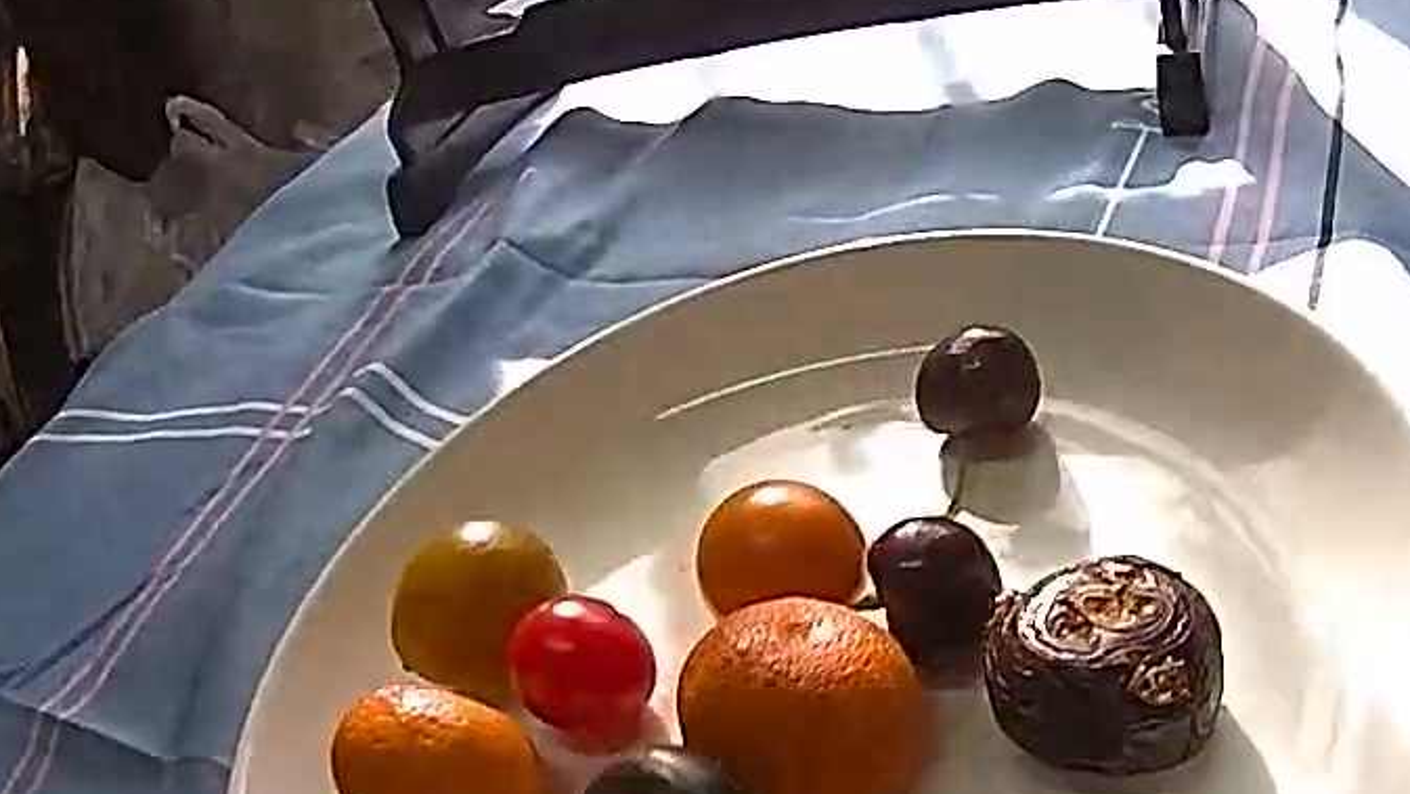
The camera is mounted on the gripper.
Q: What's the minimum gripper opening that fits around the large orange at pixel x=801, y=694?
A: 4.5 cm.
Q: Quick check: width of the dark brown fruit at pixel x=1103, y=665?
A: 4.3 cm.
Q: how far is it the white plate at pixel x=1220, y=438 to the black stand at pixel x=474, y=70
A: 43.7 cm.
